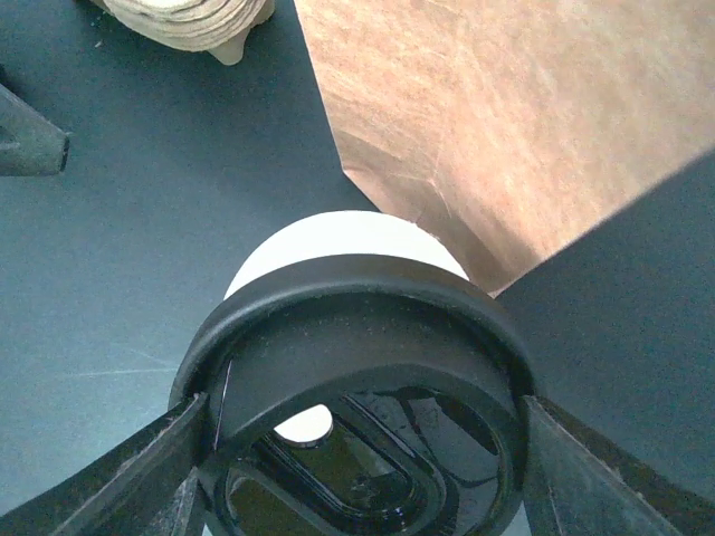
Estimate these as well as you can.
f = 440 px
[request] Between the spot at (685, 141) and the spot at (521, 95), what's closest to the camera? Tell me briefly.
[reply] That's the spot at (685, 141).
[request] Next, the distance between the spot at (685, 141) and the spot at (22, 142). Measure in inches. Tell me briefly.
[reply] My estimate is 7.3 inches.
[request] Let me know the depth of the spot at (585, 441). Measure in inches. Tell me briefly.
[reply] Maybe 2.9 inches.
